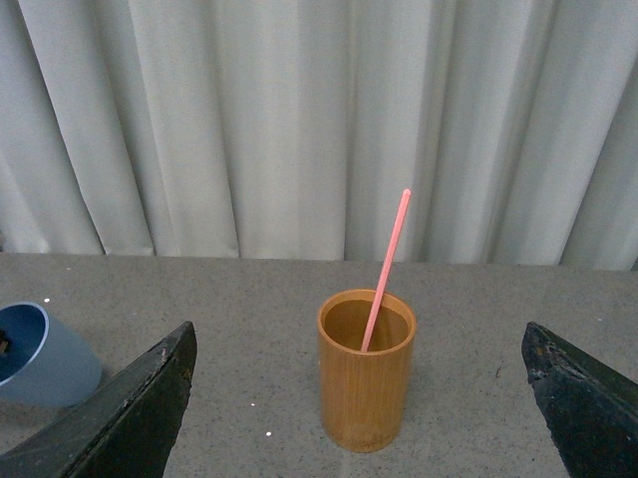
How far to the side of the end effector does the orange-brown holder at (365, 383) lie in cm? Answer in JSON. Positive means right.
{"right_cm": 2.8}
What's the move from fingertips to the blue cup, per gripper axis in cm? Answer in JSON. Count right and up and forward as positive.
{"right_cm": -24.4, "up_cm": -18.3, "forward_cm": 16.6}
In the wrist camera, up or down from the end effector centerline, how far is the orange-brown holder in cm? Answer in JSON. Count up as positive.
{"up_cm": -18.7}
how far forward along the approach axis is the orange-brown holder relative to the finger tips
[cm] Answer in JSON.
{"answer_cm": 14.3}
